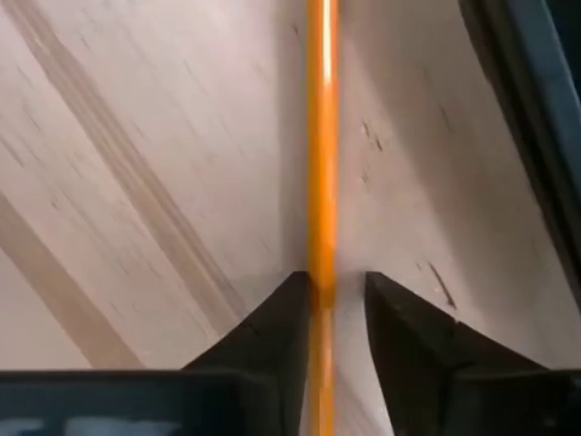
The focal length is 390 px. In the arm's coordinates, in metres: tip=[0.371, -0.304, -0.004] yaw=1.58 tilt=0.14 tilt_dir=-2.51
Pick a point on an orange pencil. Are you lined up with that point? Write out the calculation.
Orange pencil: at (323, 194)
Spot straight below the gripper: (343, 285)
Error right in the image ~ -0.006 m
Error up in the image ~ 0.027 m
Image right, in the arm's axes = (cos(yaw), sin(yaw)) = (cos(1.58), sin(1.58)) = (-0.009, 1.000)
Image up, in the arm's axes = (-sin(yaw), cos(yaw)) = (-1.000, -0.009)
Move = error right * image right + error up * image up = -0.006 * (-0.009, 1.000) + 0.027 * (-1.000, -0.009) = (-0.027, -0.006) m
Target = tip + move = (0.371, -0.304) + (-0.027, -0.006) = (0.344, -0.310) m
Length of the move = sqrt((-0.027)**2 + (-0.006)**2) = 0.028 m
Lined up (within 0.02 m)? 0.028 >= 0.02, so no
